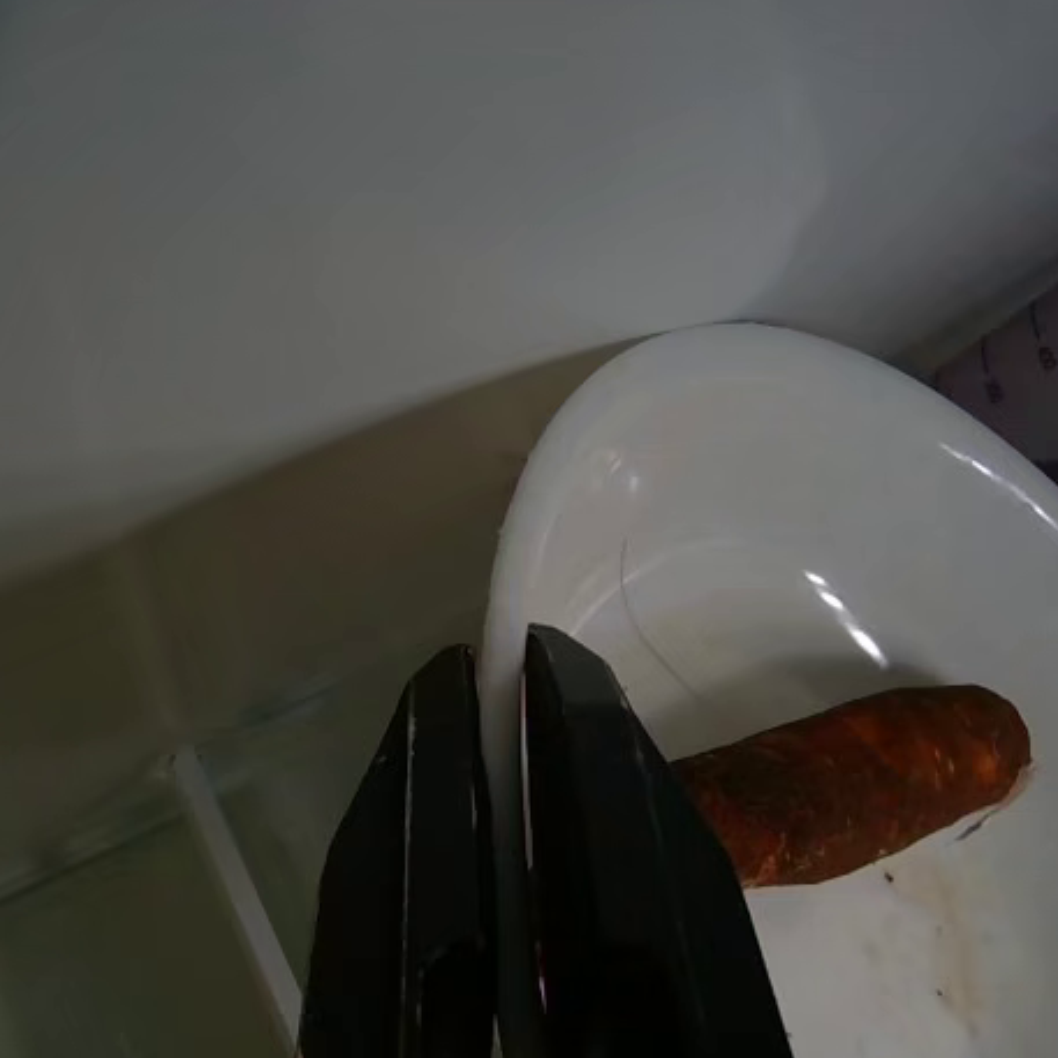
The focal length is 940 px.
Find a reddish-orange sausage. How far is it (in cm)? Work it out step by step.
Position in the image: (846, 779)
Endpoints: (837, 706), (888, 855)
Span in pixels = sqrt((888 - 837)^2 + (855 - 706)^2) = 157 px
True span: about 2.5 cm
Distance = focal length * true span / span in pixels = 940 * 2.5 / 157 = 15.0 cm
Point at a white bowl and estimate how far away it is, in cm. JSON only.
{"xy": [788, 561], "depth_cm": 18.5}
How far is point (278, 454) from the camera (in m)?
0.112
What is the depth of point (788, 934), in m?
0.147
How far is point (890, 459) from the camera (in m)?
0.181
